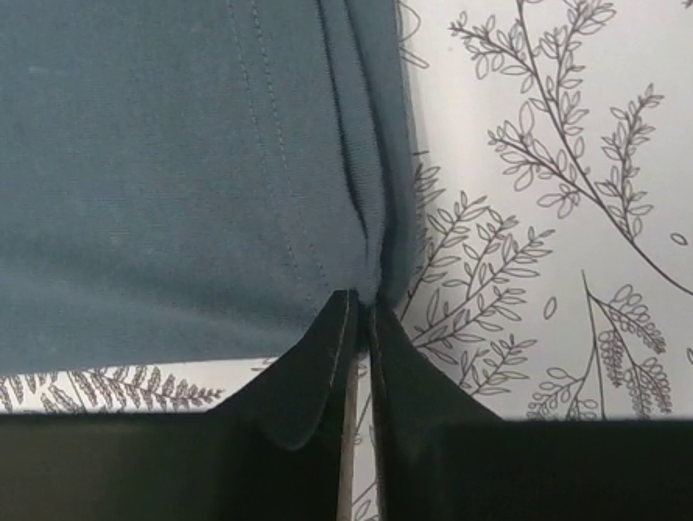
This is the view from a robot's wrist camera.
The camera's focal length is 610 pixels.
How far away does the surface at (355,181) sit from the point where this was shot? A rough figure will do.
About 15 cm.
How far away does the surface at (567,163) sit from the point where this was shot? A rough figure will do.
About 14 cm.
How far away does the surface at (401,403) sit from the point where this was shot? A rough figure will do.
About 8 cm.
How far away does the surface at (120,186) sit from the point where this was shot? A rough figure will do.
About 16 cm.
